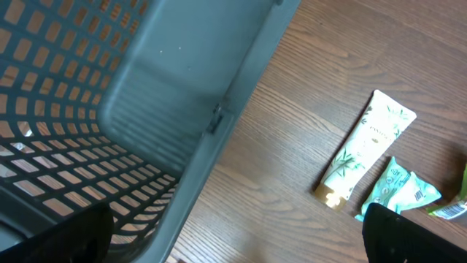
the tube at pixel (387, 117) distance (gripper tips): 38.7 cm
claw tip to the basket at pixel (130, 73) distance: 41.6 cm
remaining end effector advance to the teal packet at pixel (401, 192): 21.2 cm
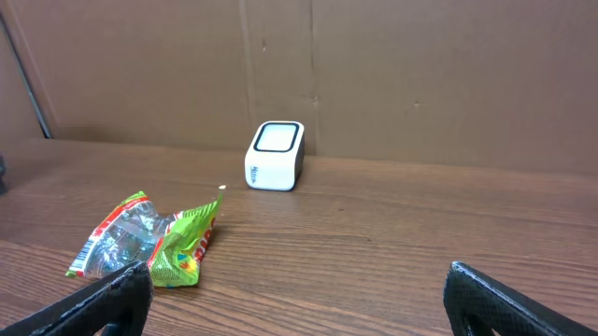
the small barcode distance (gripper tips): 34.0 cm
